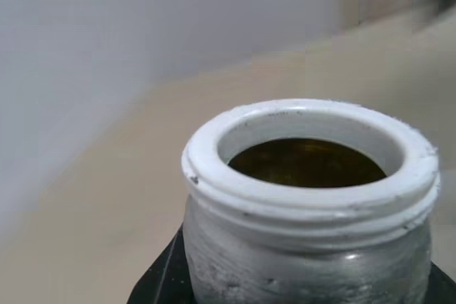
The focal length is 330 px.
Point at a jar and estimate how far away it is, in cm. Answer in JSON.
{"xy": [317, 272], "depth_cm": 5.1}
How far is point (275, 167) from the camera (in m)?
0.073
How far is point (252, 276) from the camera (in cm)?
5.3
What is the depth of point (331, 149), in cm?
6.9
